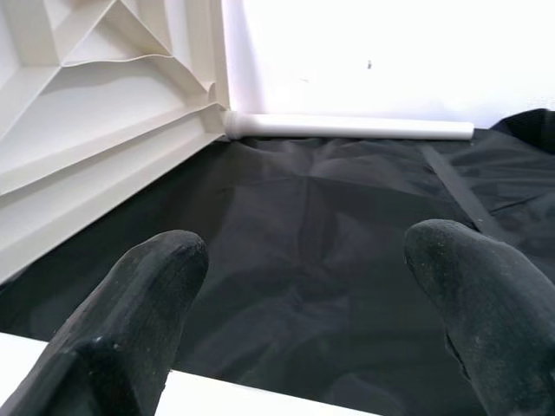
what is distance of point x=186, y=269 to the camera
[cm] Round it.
9 cm.

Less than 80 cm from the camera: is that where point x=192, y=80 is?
Yes.

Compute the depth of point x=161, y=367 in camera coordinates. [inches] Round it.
Roughly 3 in from the viewpoint.

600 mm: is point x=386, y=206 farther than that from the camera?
No.

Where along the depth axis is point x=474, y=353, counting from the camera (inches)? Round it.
The depth is 3 in.

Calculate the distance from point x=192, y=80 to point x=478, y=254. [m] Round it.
roughly 0.47 m

